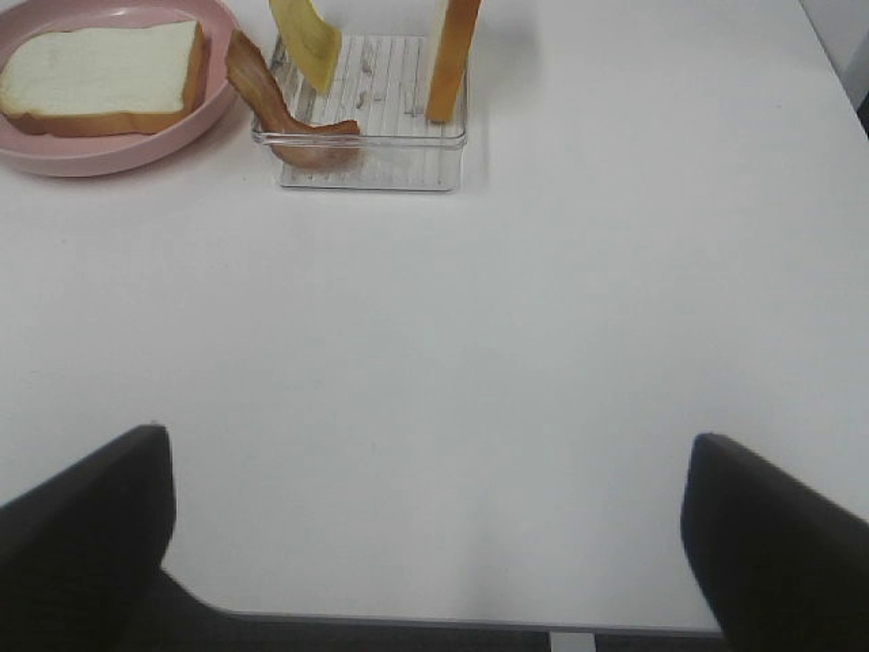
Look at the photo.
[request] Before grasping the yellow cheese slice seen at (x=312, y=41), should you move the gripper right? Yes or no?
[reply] No
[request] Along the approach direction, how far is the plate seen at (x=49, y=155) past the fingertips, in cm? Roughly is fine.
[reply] That'd be 34 cm.
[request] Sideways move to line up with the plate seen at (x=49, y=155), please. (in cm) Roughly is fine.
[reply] Roughly 23 cm left for the plate seen at (x=49, y=155).
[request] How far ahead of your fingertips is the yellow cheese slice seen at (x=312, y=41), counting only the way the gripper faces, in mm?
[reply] 434 mm from the fingertips.
